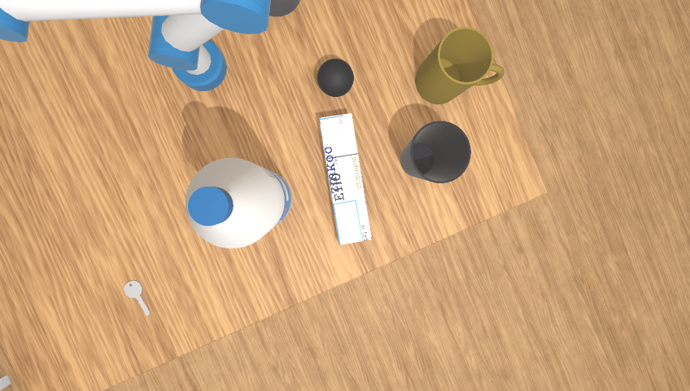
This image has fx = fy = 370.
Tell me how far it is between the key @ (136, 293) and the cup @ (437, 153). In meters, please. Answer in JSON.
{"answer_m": 0.523}
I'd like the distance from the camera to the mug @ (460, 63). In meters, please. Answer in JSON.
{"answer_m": 0.585}
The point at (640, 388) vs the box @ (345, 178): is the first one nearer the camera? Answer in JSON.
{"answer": false}
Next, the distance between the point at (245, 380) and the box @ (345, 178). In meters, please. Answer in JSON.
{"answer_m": 0.983}
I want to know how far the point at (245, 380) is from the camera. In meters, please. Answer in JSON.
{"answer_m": 1.222}
